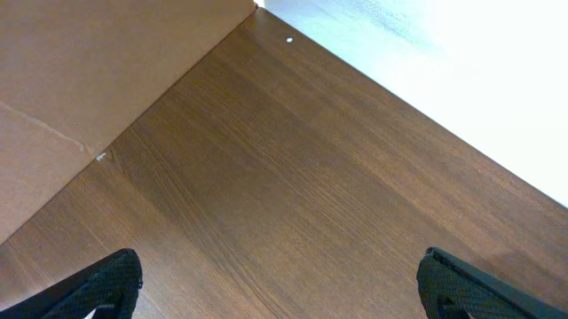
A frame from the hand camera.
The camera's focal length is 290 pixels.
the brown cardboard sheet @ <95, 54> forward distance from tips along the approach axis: 345 mm
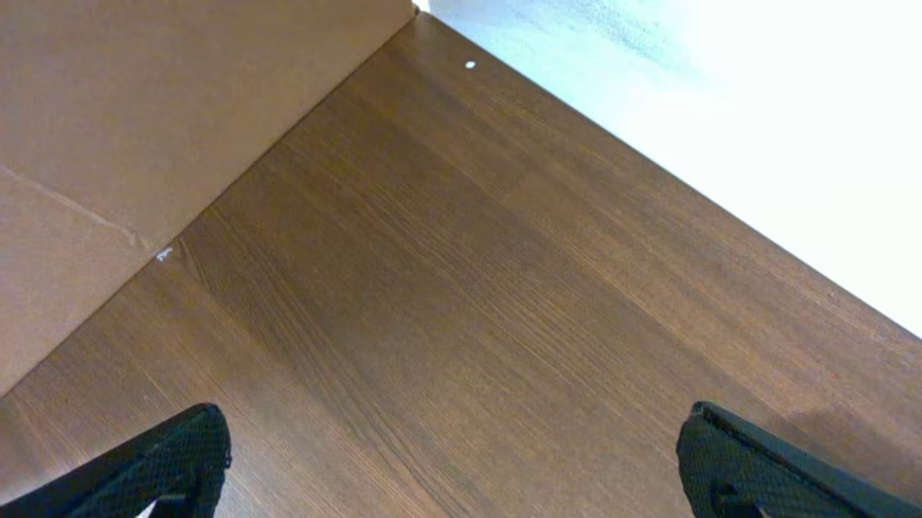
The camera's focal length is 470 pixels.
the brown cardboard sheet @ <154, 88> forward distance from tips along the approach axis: 345 mm
